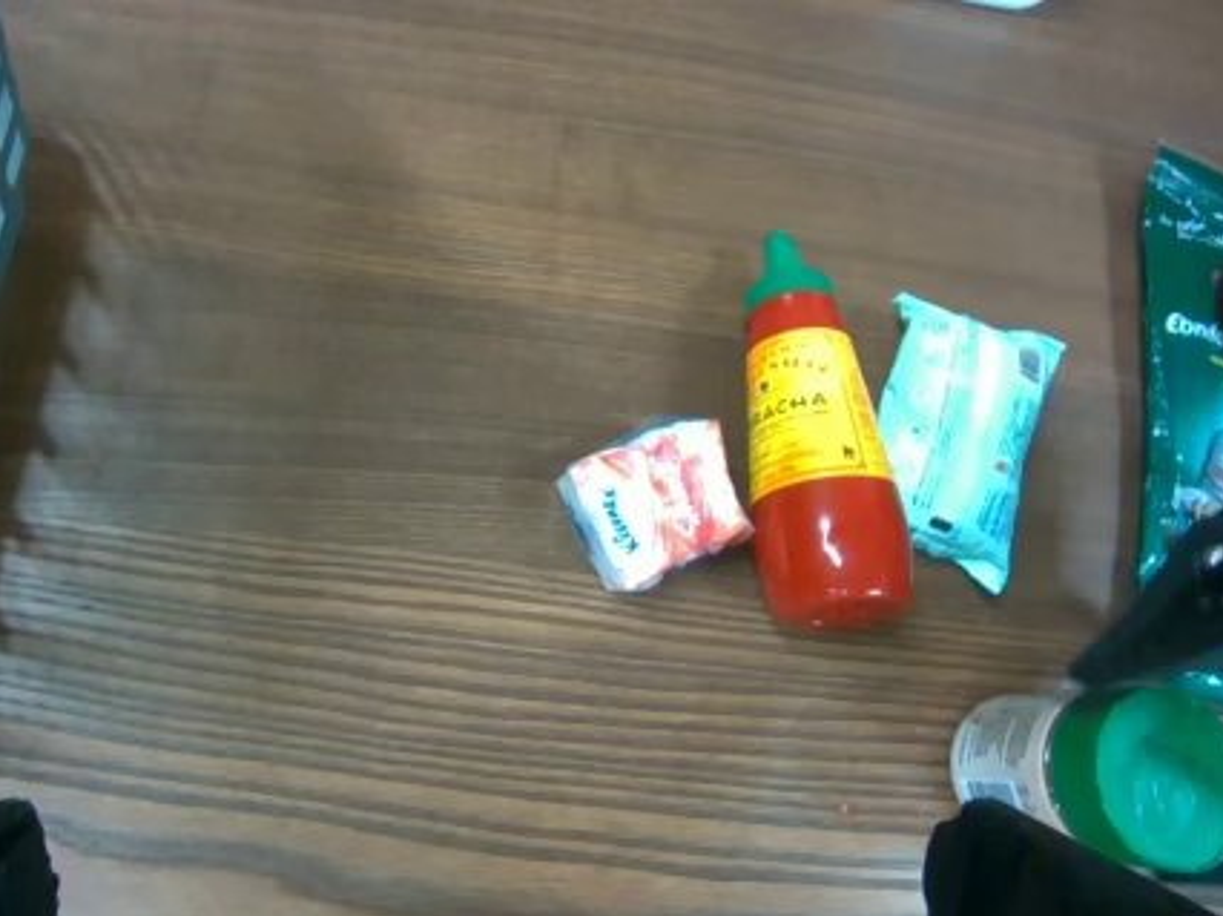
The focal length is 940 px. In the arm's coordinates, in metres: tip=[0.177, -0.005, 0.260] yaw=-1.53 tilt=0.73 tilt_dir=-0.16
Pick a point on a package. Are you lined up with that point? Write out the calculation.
Package: pixel (971, 371)
Going straight down, the gripper lands at: (368, 782)
Offset right in the image ≈ 0.258 m
Offset up in the image ≈ 0.179 m
Image right, in the arm's axes = (cos(yaw), sin(yaw)) = (cos(-1.53), sin(-1.53)) = (0.041, -0.999)
Image up, in the arm's axes = (-sin(yaw), cos(yaw)) = (0.999, 0.041)
Move = offset right × image right + offset up × image up = 0.258 × (0.041, -0.999) + 0.179 × (0.999, 0.041) = (0.189, -0.250) m
Target = tip + move = (0.177, -0.005) + (0.189, -0.250) = (0.366, -0.255) m
Length of the move = √(0.189² + (-0.250)²) = 0.313 m
Lined up (within 0.02 m)? 0.313 ≥ 0.02, so no
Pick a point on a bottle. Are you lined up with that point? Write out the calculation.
Bottle: pixel (825, 492)
Going straight down, the gripper lands at: (368, 782)
Offset right in the image ≈ 0.170 m
Offset up in the image ≈ 0.111 m
Image right, in the arm's axes = (cos(yaw), sin(yaw)) = (cos(-1.53), sin(-1.53)) = (0.041, -0.999)
Image up, in the arm's axes = (-sin(yaw), cos(yaw)) = (0.999, 0.041)
Move = offset right × image right + offset up × image up = 0.170 × (0.041, -0.999) + 0.111 × (0.999, 0.041) = (0.118, -0.165) m
Target = tip + move = (0.177, -0.005) + (0.118, -0.165) = (0.295, -0.170) m
Length of the move = √(0.118² + (-0.165)²) = 0.203 m
Lined up (within 0.02 m)? 0.203 ≥ 0.02, so no
